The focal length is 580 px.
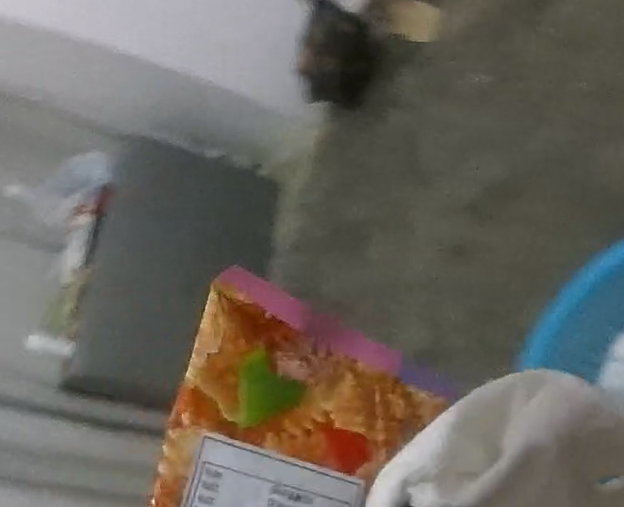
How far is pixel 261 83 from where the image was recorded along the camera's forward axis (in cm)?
123.9

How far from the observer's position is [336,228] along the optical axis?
1080 millimetres

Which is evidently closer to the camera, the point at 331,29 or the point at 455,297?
the point at 455,297

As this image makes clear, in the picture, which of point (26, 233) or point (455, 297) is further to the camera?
point (26, 233)

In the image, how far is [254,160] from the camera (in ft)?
4.356

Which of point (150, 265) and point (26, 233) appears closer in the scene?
point (150, 265)

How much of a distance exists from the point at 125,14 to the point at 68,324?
0.665m

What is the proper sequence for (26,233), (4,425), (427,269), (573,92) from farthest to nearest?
1. (26,233)
2. (4,425)
3. (427,269)
4. (573,92)

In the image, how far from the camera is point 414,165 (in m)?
0.908

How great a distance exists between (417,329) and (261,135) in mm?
752

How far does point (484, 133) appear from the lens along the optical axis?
0.771 m

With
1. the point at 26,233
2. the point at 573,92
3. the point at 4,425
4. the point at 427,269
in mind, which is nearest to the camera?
the point at 573,92

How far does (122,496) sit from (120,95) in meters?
0.932

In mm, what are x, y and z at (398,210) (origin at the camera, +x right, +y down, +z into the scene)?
(134, -70, 909)

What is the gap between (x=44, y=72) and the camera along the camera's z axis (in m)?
1.263

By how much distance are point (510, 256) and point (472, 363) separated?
0.135 meters

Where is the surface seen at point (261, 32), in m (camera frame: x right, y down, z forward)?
(-0.125, -0.514, 1.264)

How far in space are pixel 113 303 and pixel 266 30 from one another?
0.691 metres

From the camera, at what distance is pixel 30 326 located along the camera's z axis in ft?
4.109

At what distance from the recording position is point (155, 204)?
1.158 metres

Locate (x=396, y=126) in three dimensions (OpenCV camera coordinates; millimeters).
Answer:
(142, -227, 997)

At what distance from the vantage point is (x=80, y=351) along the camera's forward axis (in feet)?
3.347

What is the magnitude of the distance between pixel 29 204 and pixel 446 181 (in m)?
1.037
